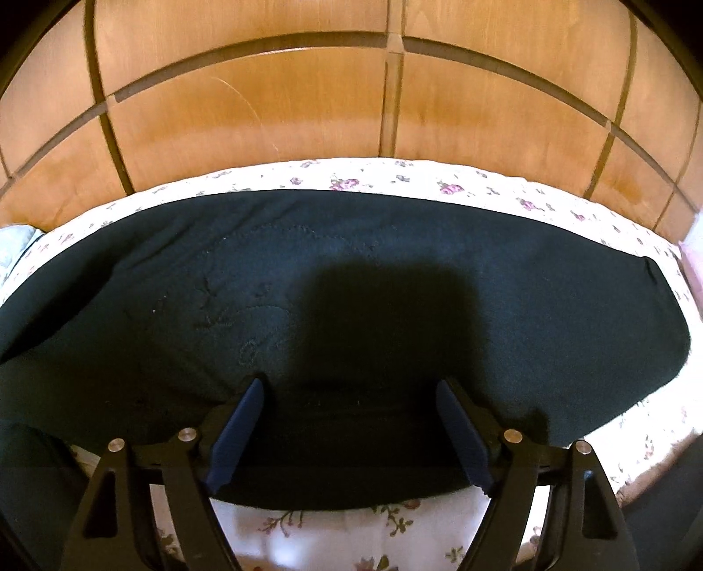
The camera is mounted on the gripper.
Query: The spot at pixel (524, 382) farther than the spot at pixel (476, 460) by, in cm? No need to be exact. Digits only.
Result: 4
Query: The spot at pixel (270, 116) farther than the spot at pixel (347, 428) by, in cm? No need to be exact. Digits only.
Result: 14
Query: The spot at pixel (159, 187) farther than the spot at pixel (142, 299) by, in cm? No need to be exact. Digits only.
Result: 12
